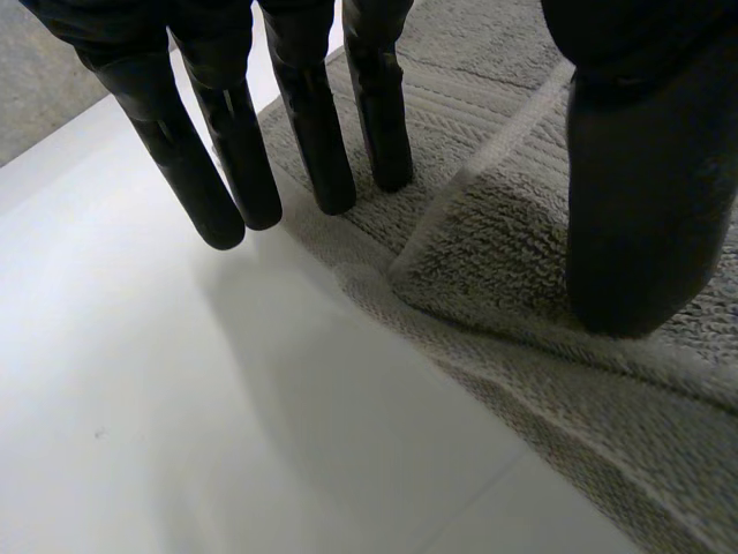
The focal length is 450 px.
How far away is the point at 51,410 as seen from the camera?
6.88 inches

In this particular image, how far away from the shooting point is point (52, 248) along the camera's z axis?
269mm

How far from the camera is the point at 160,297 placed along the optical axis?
19.5 cm

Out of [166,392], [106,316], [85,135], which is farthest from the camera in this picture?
[85,135]

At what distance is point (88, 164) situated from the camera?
0.330 m

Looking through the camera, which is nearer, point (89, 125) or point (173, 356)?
point (173, 356)

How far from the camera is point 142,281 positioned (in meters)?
0.208

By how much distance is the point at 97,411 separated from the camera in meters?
0.166

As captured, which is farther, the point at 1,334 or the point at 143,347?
the point at 1,334

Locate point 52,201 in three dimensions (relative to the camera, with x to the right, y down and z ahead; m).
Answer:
(-0.223, -0.056, 0.315)

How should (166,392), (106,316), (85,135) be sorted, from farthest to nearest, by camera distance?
(85,135) → (106,316) → (166,392)

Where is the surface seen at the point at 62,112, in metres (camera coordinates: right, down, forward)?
(-0.317, -0.174, 0.463)

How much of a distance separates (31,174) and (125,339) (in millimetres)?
292

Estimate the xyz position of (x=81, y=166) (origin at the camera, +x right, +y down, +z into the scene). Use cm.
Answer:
(-21.4, -8.4, 33.2)

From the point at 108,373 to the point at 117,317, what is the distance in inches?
1.20

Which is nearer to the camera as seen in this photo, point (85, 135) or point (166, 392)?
point (166, 392)

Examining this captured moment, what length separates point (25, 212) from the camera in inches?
12.65

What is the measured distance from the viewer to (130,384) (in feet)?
0.551

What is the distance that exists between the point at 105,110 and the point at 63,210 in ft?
0.608

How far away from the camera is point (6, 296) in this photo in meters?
0.251

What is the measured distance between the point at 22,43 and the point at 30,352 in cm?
37.6

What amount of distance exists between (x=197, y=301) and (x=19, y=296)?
13.8 cm

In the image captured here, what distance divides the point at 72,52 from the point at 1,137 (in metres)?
0.110
